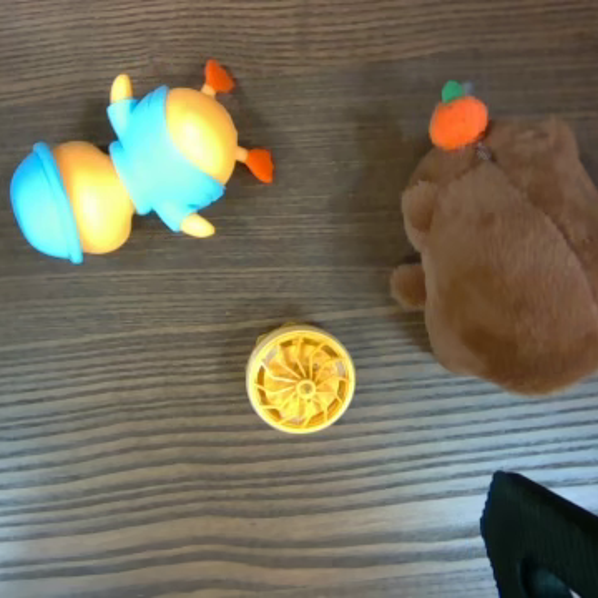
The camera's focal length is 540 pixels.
Where is the blue-and-orange duck toy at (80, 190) relative to my fingertips, in my own frame?
[A] left 59 millimeters, then up 18 millimeters, then forward 150 millimeters
[B] right 59 millimeters, then up 18 millimeters, then forward 150 millimeters
A

In a straight line, how far is the brown plush from the fingertips?
[A] 524 millimeters
[B] 280 millimeters
[C] 150 millimeters
C

how far till the fingertips are even with the yellow disc
[A] 143 millimeters
[B] 210 millimeters
[C] 451 millimeters
[D] 308 millimeters
A

Left or right: which way must the jaws travel to line up with the yellow disc?
[A] left
[B] right
B

